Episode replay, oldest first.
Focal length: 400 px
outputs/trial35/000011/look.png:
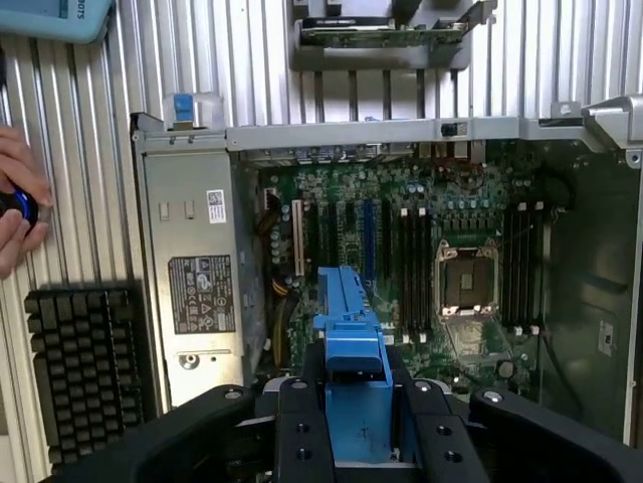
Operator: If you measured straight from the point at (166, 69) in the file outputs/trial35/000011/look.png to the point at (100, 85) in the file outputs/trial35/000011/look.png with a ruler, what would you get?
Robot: Roughly 7.9cm.
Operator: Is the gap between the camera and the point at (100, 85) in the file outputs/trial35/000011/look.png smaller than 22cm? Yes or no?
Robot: No.
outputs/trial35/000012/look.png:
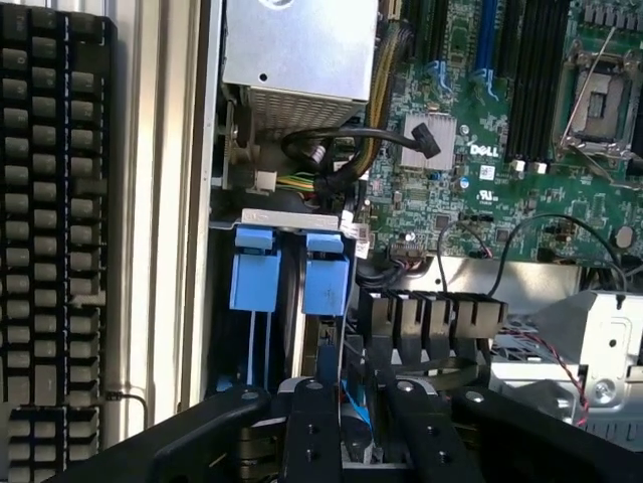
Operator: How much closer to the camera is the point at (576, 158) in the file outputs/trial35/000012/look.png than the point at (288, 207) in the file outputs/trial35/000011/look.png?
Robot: 10.1cm.
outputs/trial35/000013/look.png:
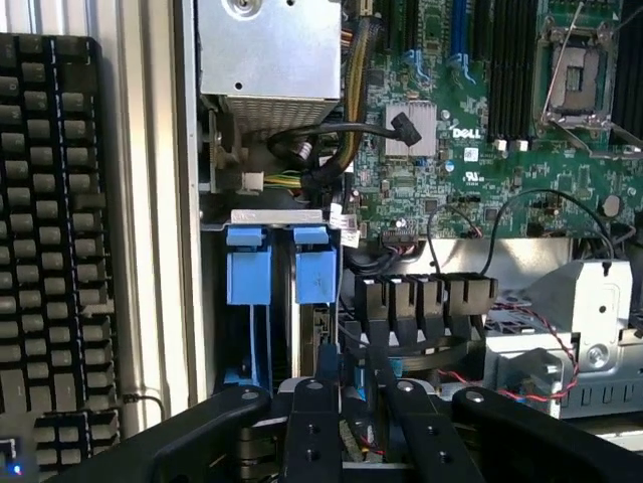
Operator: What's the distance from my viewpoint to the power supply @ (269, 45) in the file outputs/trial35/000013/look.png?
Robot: Roughly 17.3cm.
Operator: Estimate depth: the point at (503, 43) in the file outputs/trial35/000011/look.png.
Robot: Roughly 45.5cm.
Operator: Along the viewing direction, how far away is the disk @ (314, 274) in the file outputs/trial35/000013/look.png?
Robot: Roughly 19.9cm.
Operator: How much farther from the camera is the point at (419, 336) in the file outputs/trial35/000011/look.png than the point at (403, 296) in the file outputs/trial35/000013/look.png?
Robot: 19.1cm.
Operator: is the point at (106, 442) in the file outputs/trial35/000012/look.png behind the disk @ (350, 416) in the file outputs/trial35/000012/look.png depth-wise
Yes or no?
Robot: Yes.
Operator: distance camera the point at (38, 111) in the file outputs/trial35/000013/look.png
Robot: Roughly 28.0cm.
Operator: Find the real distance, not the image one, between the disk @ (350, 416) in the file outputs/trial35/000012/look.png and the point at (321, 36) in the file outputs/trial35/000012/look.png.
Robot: Roughly 21.0cm.
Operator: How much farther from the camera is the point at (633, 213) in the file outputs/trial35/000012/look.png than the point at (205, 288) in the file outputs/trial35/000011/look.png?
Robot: 5.2cm.
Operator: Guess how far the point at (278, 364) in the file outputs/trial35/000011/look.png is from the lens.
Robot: Roughly 39.9cm.
